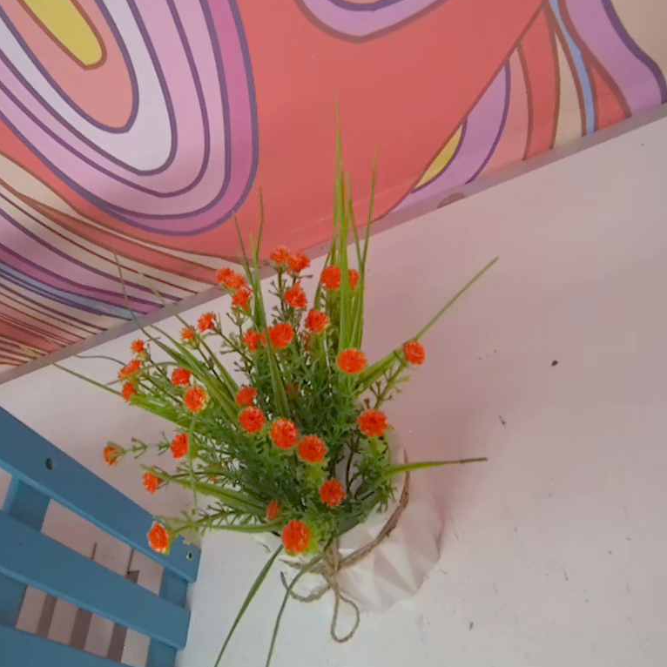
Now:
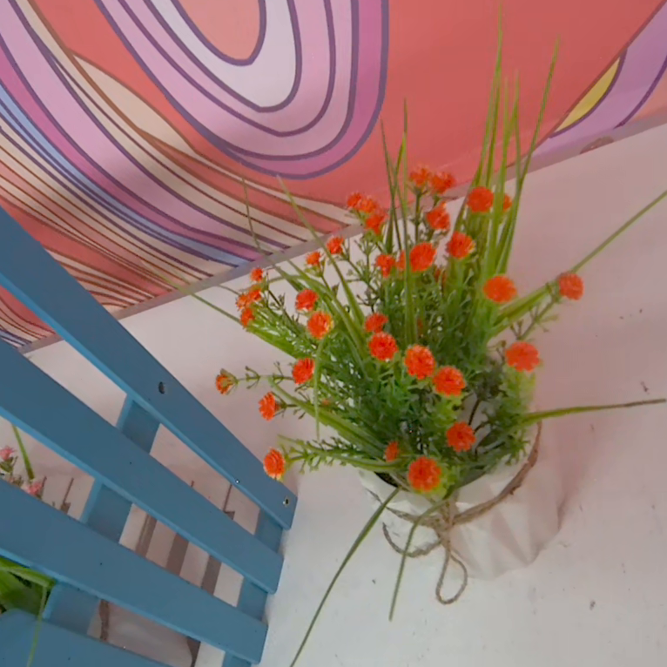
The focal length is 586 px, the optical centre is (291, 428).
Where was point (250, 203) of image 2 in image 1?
[138, 259]
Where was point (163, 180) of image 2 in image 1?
[48, 241]
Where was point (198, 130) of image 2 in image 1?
[79, 193]
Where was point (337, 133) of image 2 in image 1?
[217, 193]
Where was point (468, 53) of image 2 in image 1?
[331, 121]
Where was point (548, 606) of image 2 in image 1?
[434, 631]
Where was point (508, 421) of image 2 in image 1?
[374, 474]
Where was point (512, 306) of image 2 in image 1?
[366, 373]
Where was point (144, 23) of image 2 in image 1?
[16, 94]
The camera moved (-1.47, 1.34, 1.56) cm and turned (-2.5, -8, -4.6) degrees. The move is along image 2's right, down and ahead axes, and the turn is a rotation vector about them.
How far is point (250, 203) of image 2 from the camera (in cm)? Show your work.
Match in image 1: (138, 259)
Lens distortion: small, but non-square pixels can throw off triangulation
Estimated depth ≈ 51.1 cm
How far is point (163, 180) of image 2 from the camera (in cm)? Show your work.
Match in image 1: (48, 241)
Lens distortion: small, but non-square pixels can throw off triangulation
Estimated depth ≈ 50.4 cm
